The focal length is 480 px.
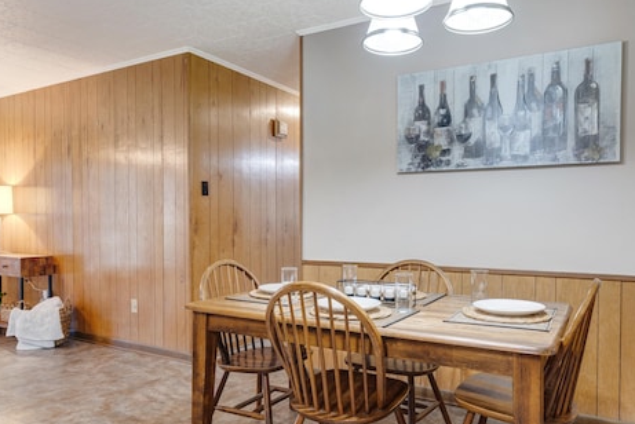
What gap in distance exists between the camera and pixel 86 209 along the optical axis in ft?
14.2

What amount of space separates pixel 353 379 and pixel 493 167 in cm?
146

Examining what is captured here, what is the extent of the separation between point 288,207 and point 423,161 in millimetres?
2209

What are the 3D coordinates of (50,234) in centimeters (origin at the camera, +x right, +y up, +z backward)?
(-250, -22, -462)

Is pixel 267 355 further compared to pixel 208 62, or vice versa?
pixel 208 62

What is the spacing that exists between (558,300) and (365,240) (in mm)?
1162

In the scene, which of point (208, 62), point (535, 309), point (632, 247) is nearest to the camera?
point (535, 309)

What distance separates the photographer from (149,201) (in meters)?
3.91

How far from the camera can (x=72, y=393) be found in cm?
296

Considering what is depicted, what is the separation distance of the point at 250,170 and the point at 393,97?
1.77m

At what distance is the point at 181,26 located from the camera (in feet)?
10.9

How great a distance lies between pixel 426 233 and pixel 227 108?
212 cm

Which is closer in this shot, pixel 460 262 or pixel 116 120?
pixel 460 262

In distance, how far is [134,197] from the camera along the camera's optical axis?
13.1ft

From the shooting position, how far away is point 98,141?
4244 millimetres

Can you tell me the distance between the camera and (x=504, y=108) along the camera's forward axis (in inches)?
102

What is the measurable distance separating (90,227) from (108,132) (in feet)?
2.77

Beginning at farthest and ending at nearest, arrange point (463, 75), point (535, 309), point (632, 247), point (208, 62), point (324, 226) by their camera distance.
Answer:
point (208, 62), point (324, 226), point (463, 75), point (632, 247), point (535, 309)

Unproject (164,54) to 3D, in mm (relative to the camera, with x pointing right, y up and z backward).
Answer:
(-1164, 1199, -3821)

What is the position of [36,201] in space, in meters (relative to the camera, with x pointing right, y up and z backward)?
(-2.69, 0.09, -4.74)

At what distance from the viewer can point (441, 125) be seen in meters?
2.78

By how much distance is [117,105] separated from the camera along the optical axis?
4.12 m

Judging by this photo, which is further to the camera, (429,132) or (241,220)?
(241,220)
